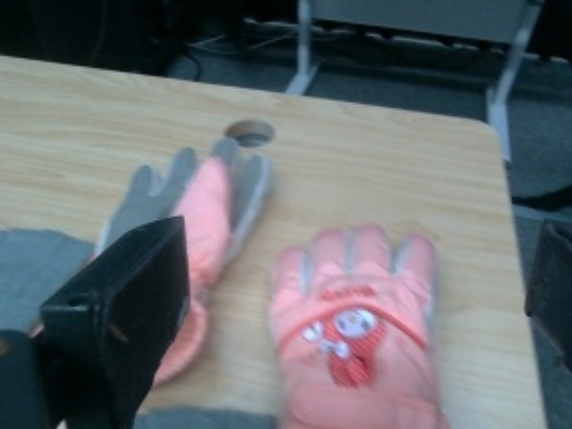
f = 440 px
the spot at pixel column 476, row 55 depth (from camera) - 1.9 m
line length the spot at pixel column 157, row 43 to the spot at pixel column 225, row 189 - 1.6 m
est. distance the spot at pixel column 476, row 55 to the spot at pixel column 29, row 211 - 2.0 m
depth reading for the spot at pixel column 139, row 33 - 1.6 m
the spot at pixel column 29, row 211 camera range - 0.4 m
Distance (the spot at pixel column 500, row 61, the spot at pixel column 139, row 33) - 1.5 m
